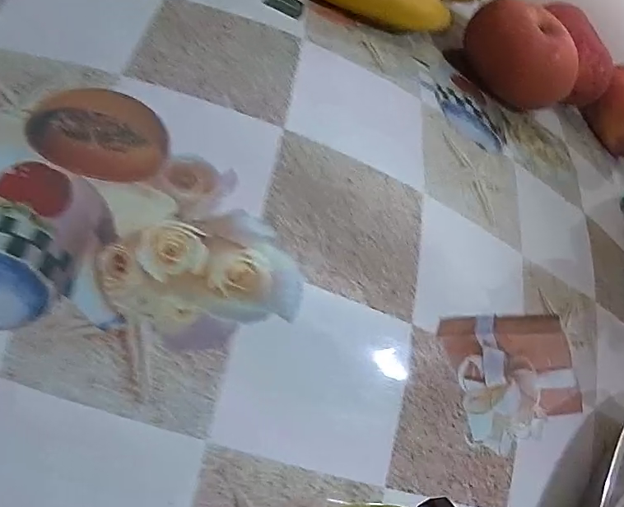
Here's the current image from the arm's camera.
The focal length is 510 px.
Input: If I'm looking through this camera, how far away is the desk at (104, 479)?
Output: The desk at (104, 479) appears at a camera distance of 4.8in.
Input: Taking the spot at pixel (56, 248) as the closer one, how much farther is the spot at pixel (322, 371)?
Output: Seen from the camera, the spot at pixel (322, 371) lies further off than the spot at pixel (56, 248) by about 0.9in.
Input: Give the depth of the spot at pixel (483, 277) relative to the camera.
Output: Seen from the camera, the spot at pixel (483, 277) lies at a depth of 8.6in.
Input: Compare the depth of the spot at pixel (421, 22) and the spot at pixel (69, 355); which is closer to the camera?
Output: Of the two, the spot at pixel (421, 22) and the spot at pixel (69, 355), the one nearest the camera is the spot at pixel (69, 355).
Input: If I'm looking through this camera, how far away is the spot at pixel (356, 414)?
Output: As far as I can tell, the spot at pixel (356, 414) is 6.6in from the camera.
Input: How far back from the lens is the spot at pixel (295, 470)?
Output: The distance between the lens and the spot at pixel (295, 470) is 5.9in.
